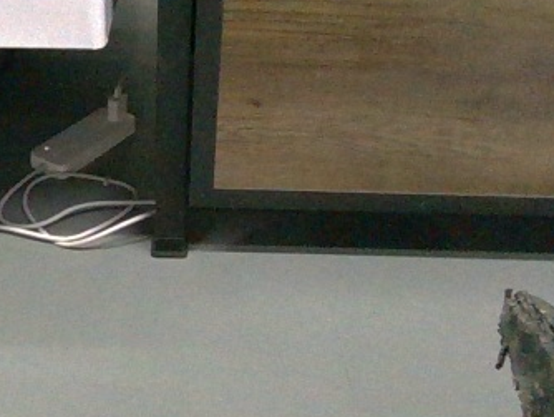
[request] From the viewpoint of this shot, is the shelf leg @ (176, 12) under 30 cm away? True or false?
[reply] False
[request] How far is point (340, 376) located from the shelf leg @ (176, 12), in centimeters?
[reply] Roughly 47.1 cm
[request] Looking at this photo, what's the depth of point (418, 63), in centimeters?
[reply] Roughly 82.1 cm
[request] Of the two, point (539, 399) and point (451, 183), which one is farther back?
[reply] Point (451, 183)
